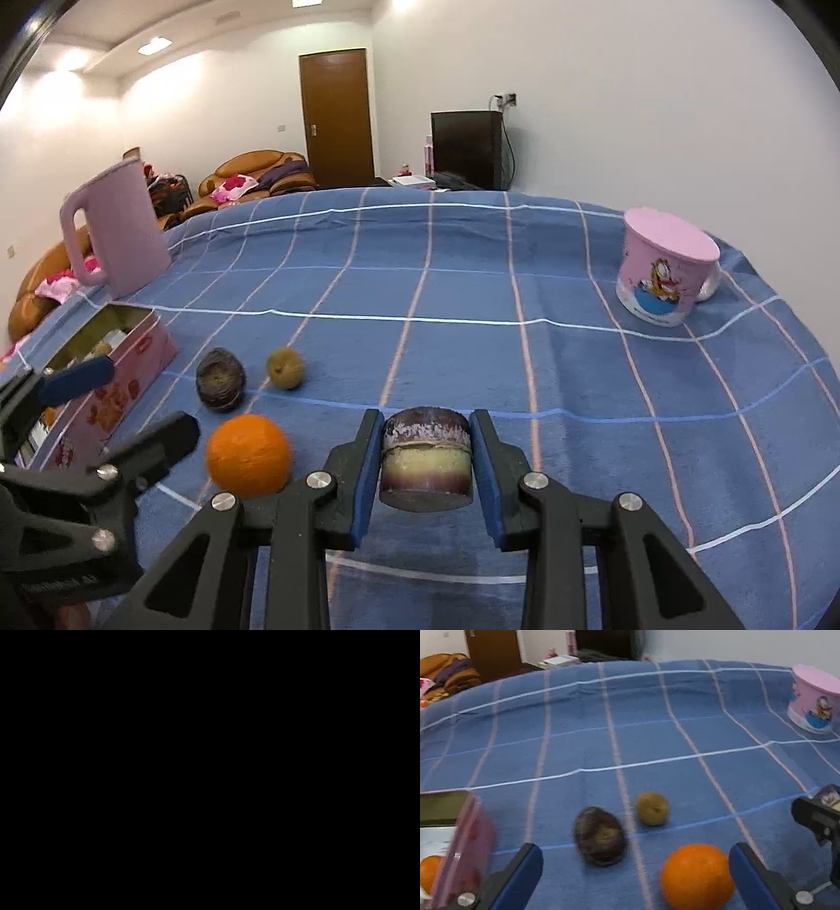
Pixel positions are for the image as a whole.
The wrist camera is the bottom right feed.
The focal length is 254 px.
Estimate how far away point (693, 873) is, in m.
0.135
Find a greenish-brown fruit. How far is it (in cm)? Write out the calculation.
Pixel: (652, 808)
Edges: (652, 792), (652, 827)
Apparent size = 827 - 792 = 35 px
Actual size ≈ 2.8 cm
Depth = focal length × actual size / apparent size = 254 × 2.8 / 35 = 20.3 cm
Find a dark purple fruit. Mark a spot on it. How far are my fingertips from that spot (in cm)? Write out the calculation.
Where the fingertips would meet: pixel (634, 843), depth ≈ 13.1 cm
Dark purple fruit: pixel (600, 835), depth ≈ 17.2 cm
Ahead = object depth - fingertip depth = 17.2 - 13.1 = 4.1 cm
Right of the fingertips ≈ -2.4 cm
Down from the fingertips ≈ 0.6 cm
Total distance = √(ahead² + right² + down²) = √(4.1² + (-2.4)² + 0.6²) = 4.8 cm
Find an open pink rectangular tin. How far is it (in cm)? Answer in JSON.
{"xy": [470, 846], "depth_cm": 15.3}
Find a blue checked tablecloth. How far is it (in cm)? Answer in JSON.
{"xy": [683, 750], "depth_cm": 28.8}
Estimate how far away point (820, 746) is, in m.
0.290
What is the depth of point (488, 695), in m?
0.355
